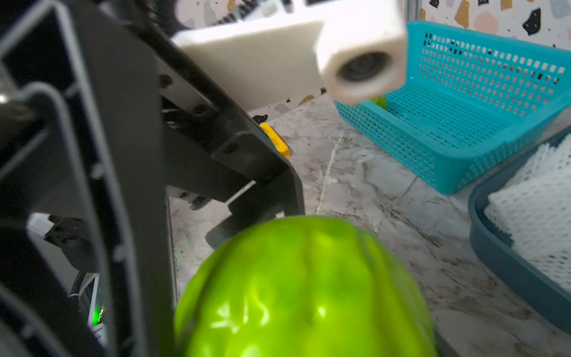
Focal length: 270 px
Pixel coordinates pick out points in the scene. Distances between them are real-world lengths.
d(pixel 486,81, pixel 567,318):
372mm
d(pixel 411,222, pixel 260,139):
307mm
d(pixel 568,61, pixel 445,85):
196mm
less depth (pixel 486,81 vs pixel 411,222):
Pixel 411,222
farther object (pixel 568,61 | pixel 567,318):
Pixel 568,61
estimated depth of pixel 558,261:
246mm
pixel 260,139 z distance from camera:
118mm
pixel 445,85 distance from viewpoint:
522mm
